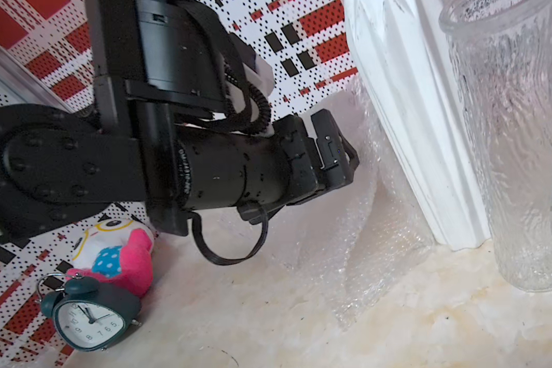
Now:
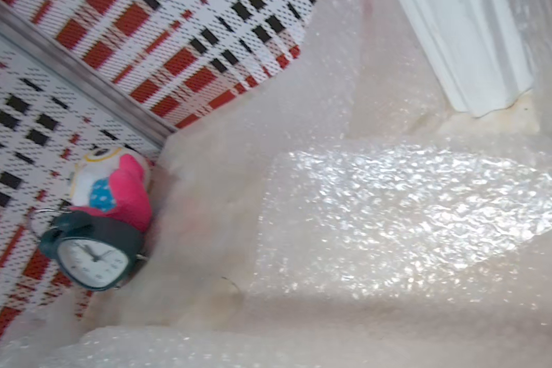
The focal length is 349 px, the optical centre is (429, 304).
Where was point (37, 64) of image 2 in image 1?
hidden
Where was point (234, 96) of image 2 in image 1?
hidden
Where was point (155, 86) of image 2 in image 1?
hidden
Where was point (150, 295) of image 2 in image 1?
[140, 359]
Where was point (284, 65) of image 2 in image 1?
hidden
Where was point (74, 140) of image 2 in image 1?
hidden
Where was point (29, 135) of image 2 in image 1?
hidden
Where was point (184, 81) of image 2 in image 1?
hidden
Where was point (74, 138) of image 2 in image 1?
hidden
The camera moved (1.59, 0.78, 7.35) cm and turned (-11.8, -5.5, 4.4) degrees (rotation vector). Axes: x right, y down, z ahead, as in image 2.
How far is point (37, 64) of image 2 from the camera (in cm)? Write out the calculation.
In image 1: hidden, so can't triangulate
Depth ≈ 56.9 cm
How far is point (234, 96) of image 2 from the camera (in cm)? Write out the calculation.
In image 1: hidden, so can't triangulate
Depth ≈ 61.8 cm
